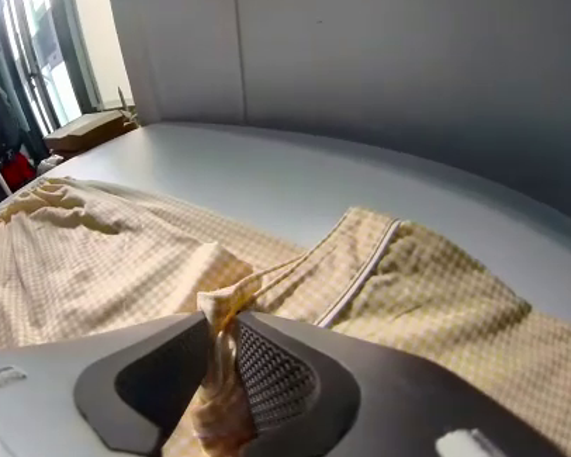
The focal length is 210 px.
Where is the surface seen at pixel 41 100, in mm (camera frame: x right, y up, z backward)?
(-2068, 1135, -860)

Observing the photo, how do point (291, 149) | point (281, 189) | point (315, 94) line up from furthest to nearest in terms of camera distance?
point (315, 94), point (291, 149), point (281, 189)

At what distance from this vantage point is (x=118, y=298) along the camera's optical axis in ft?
0.387

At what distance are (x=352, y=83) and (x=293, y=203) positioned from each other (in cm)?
30.9

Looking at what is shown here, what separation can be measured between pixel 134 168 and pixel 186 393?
34.6 cm

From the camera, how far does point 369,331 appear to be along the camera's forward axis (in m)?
0.123

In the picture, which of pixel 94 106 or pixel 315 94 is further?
pixel 94 106

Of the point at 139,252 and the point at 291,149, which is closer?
the point at 139,252

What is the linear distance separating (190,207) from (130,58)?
601mm

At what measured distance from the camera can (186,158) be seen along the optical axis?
1.028ft

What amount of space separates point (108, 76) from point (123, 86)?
155mm

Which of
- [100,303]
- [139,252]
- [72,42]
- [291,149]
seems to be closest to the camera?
[100,303]

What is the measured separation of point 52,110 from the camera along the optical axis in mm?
959

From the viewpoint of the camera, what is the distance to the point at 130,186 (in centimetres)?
24.5

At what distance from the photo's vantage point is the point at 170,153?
1.072 feet

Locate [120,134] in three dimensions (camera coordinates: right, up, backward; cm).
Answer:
(-48.1, 28.4, -46.7)

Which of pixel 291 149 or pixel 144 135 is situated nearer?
pixel 291 149

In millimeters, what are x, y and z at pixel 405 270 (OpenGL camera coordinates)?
(83, -29, -145)

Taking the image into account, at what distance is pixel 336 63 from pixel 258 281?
0.422 metres

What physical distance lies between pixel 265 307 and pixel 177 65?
0.595m

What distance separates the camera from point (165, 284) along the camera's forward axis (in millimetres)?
136

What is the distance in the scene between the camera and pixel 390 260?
0.147m

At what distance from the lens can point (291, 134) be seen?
39.6cm
